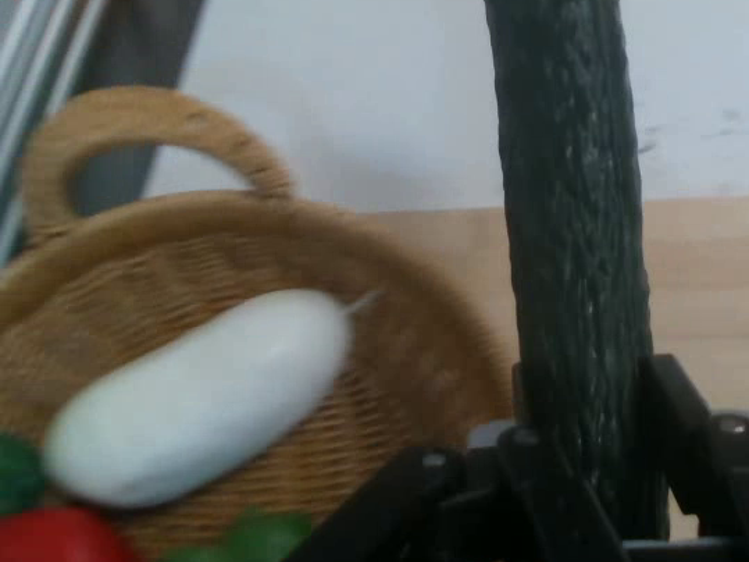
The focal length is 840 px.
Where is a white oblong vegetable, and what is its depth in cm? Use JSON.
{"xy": [193, 402], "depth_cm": 31.8}
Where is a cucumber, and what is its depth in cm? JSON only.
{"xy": [571, 212], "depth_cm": 16.3}
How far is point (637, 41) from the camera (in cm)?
43.9
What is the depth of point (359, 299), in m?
0.357
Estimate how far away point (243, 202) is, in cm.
34.1
